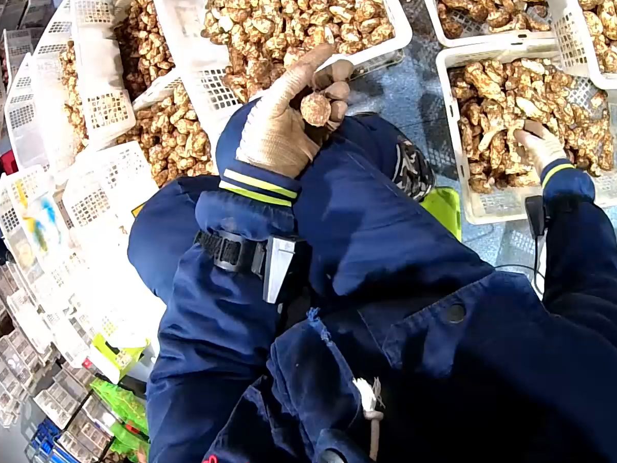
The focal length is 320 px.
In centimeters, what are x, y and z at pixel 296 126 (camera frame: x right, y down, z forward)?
(-1.5, -10.3, 30.1)

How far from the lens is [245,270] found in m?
0.303

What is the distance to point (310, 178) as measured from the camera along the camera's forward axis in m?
0.345

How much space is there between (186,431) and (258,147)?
10.14 inches

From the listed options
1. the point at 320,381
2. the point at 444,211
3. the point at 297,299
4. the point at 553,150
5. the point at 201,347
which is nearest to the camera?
the point at 320,381

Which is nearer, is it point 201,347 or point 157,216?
point 201,347

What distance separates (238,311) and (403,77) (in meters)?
0.621

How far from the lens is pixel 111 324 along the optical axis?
1139mm

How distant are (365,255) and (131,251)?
1.144ft

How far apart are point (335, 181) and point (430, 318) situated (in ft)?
0.640

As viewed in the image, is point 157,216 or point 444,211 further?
point 444,211

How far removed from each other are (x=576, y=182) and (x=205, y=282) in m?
0.511

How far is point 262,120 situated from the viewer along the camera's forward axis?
27.6 cm

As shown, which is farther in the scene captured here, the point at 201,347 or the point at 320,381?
the point at 201,347

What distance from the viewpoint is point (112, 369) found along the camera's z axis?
4.924ft

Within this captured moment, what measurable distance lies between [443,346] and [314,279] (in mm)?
209

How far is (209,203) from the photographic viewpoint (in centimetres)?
28.9

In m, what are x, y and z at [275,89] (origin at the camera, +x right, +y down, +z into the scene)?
(-0.035, -0.131, 0.272)

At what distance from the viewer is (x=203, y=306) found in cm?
28.6

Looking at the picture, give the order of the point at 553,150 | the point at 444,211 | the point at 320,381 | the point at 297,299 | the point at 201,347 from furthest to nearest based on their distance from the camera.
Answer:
the point at 444,211 → the point at 553,150 → the point at 297,299 → the point at 201,347 → the point at 320,381

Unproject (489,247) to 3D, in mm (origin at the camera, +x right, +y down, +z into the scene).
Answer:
(484, 39, 746)

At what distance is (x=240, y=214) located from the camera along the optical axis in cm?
28.5

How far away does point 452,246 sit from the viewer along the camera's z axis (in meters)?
0.355
